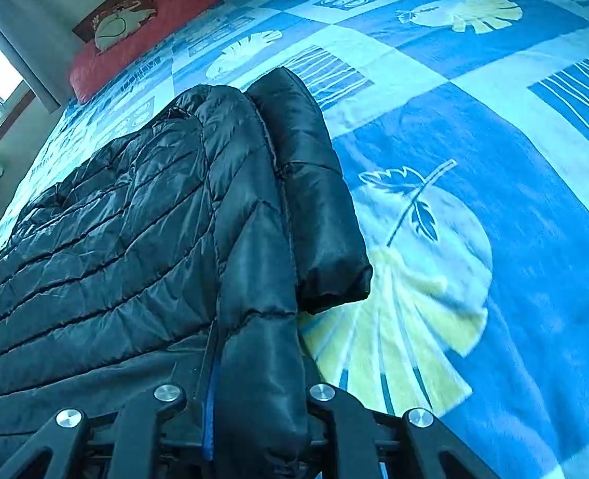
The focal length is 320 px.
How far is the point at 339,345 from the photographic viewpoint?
132mm

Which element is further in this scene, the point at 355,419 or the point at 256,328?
the point at 256,328

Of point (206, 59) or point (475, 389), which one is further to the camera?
point (206, 59)

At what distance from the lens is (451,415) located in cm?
9.6

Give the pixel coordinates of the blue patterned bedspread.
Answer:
(532, 209)

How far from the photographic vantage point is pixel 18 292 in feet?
0.571

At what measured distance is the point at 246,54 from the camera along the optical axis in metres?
0.412

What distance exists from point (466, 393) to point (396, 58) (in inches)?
10.26

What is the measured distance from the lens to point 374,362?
0.398 feet

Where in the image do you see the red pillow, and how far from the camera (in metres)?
[143,32], 1.068 metres

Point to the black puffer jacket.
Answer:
[122,251]

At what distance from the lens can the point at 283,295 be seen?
0.097 metres

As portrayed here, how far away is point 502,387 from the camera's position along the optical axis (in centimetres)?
9.4

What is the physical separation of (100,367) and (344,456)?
139 mm

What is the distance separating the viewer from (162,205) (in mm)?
172

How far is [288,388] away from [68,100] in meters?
2.010

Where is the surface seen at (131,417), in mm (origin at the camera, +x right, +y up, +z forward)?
(-37, -41, 58)

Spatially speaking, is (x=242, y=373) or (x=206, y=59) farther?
(x=206, y=59)

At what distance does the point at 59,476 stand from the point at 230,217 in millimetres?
105

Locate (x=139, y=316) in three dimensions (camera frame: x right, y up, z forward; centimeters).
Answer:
(-7.6, -3.8, 14.3)
